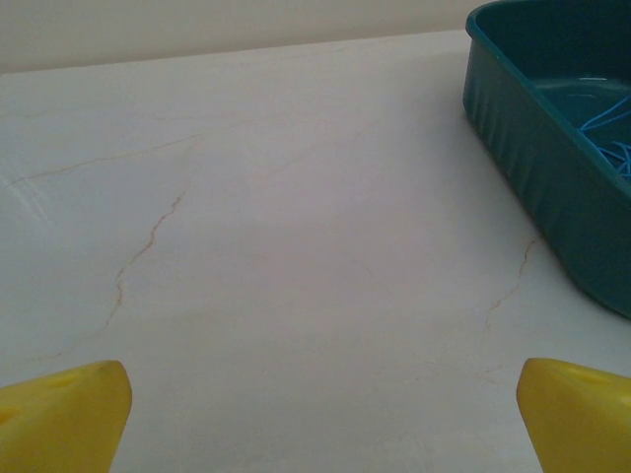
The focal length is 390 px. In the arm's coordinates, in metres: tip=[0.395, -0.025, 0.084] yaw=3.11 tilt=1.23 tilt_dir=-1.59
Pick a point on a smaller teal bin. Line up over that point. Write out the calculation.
Smaller teal bin: pixel (548, 86)
Going straight down, the gripper lands at: (328, 461)
Offset right in the image ~ 0.182 m
Offset up in the image ~ 0.260 m
Image right, in the arm's axes = (cos(yaw), sin(yaw)) = (cos(3.11), sin(3.11)) = (-1.000, 0.032)
Image up, in the arm's axes = (-sin(yaw), cos(yaw)) = (-0.032, -1.000)
Move = offset right * image right + offset up * image up = 0.182 * (-1.000, 0.032) + 0.260 * (-0.032, -1.000) = (-0.190, -0.254) m
New position = tip + move = (0.395, -0.025) + (-0.190, -0.254) = (0.205, -0.279) m
Distance to move = sqrt((-0.190)**2 + (-0.254)**2) = 0.317 m
Already lined up (within 0.02 m)? 0.317 >= 0.02, so no
